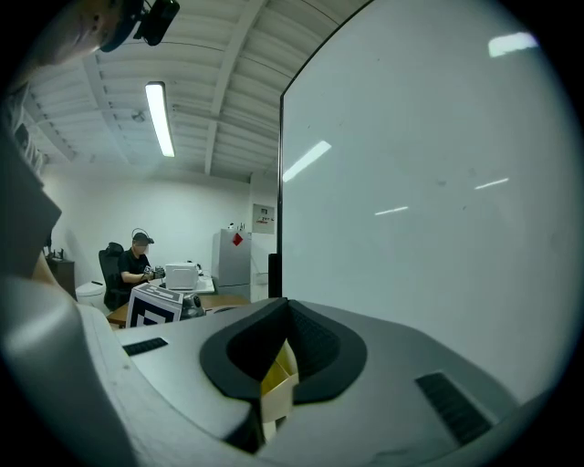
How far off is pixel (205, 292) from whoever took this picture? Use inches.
65.9 in
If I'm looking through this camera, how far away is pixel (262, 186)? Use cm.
306.9 cm
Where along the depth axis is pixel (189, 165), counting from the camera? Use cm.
229.3 cm
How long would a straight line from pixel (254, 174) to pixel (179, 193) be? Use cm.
165.9 cm
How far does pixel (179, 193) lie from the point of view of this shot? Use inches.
90.6 in
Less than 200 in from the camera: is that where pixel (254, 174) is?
yes
